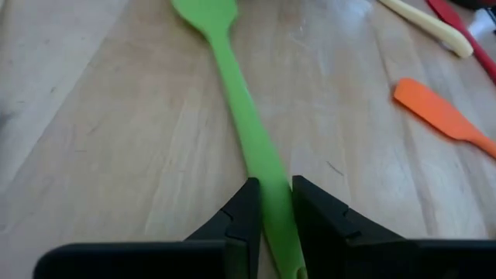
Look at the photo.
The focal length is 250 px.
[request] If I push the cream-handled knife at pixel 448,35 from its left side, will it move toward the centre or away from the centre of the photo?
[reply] away from the centre
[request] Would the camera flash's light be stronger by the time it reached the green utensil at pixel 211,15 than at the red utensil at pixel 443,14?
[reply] yes
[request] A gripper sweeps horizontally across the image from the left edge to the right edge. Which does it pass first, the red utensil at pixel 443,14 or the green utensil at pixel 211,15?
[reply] the green utensil
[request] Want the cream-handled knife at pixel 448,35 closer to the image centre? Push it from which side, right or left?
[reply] right
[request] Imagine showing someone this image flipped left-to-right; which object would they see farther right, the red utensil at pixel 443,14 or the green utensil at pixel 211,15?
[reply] the green utensil
